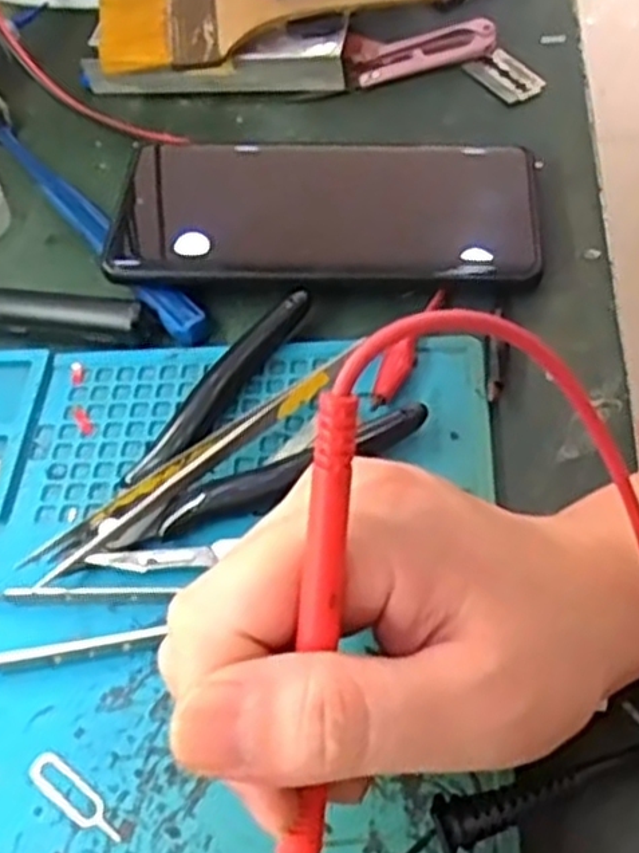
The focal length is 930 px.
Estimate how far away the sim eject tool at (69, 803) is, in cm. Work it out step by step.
Edges: (34, 760), (120, 843)
Physical span parallel to the image plane ≈ 3.2 cm
Span in the image = √((120 − 34)² + (843 − 760)²) = 120 px
Depth = focal length × physical span / span in the image = 930 × 3.2 / 120 = 24.8 cm
